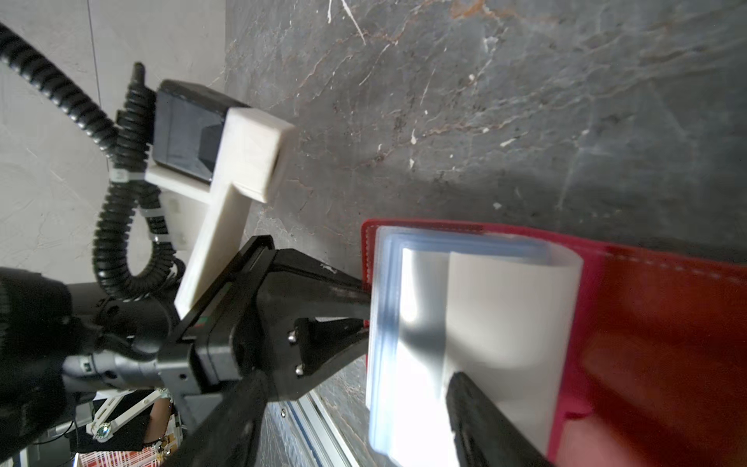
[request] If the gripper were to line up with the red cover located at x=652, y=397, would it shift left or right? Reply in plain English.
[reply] Going by the photo, right.
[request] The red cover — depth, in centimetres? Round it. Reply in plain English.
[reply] Roughly 8 centimetres.
